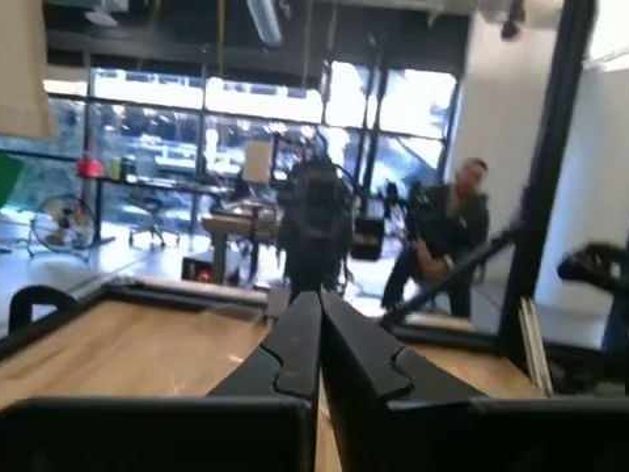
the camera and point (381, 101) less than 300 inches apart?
Yes.
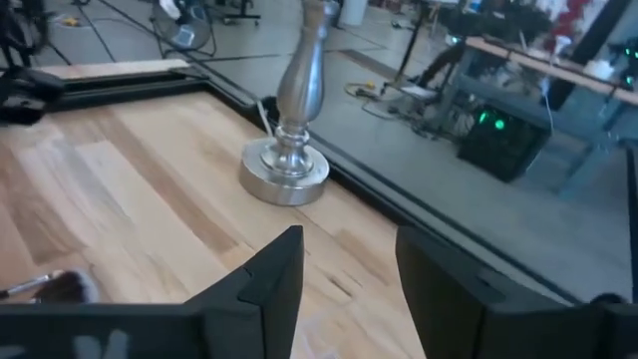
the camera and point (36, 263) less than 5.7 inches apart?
No.
